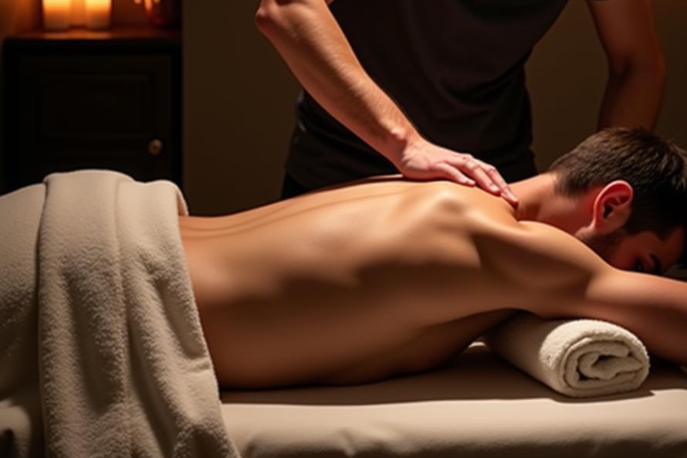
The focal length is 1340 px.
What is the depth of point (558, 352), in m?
1.810
